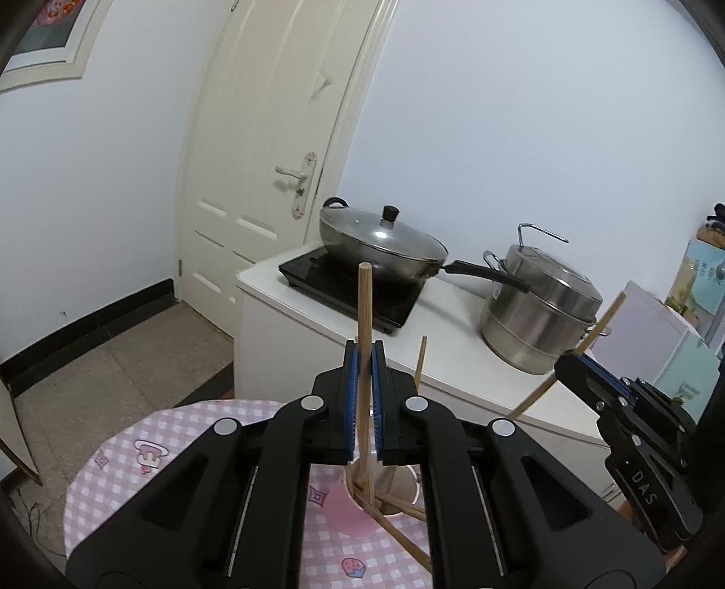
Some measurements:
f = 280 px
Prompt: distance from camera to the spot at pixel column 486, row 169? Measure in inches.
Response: 29.4 in

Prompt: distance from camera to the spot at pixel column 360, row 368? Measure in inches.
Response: 4.6 in

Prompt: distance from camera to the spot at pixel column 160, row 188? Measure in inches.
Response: 45.1 in

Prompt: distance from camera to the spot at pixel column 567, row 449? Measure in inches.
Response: 15.7 in

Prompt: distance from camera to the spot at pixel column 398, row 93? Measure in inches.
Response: 29.9 in

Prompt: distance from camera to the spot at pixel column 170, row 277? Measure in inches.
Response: 57.3 in

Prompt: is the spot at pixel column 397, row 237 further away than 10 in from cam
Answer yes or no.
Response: yes

